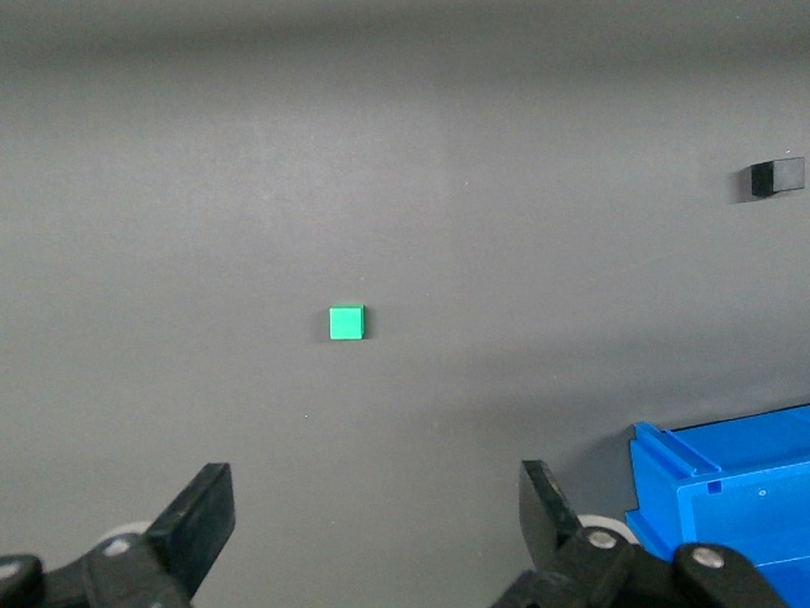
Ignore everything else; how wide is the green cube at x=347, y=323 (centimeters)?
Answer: 4.1 cm
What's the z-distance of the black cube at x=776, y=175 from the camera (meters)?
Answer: I'd estimate 0.556 m.
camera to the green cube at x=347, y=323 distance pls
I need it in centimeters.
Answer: Around 57.1 cm.
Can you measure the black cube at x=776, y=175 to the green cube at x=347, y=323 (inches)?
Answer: Best guess: 20.5 in.
